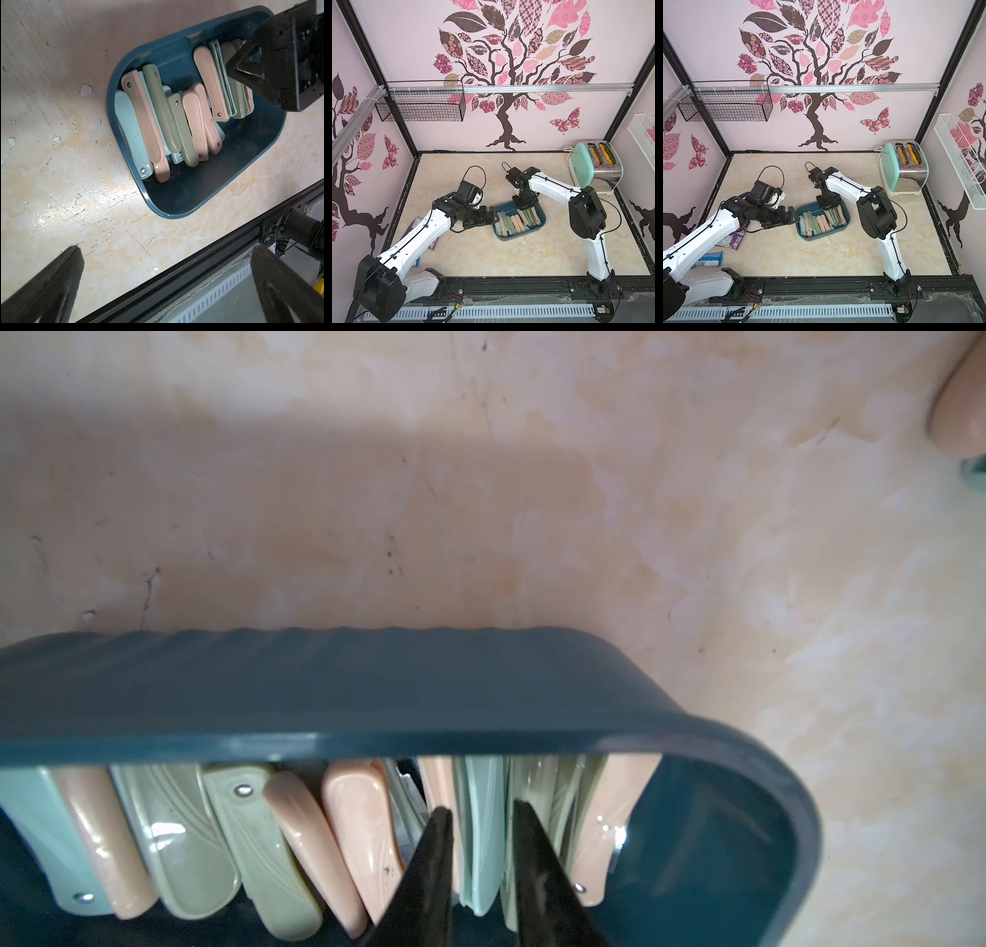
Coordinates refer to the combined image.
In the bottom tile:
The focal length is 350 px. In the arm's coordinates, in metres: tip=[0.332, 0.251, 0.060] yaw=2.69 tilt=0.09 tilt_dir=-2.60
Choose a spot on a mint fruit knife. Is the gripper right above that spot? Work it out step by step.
Mint fruit knife: pixel (482, 854)
Where the gripper would land: (484, 779)
Offset right in the picture ≈ 0.000 m
Offset up in the picture ≈ -0.031 m
Picture right, in the arm's axes = (cos(yaw), sin(yaw)) = (cos(2.69), sin(2.69)) = (-0.900, 0.436)
Picture up, in the arm's axes = (-sin(yaw), cos(yaw)) = (-0.436, -0.900)
Move = offset right * picture right + offset up * picture up = 0.000 * (-0.900, 0.436) + (-0.031) * (-0.436, -0.900) = (0.014, 0.028) m
Goal = tip + move = (0.332, 0.251) + (0.014, 0.028) = (0.346, 0.279) m
Distance to move = sqrt(0.014^2 + 0.028^2) = 0.031 m
Lined up (within 0.02 m)? 0.031 >= 0.02, so no
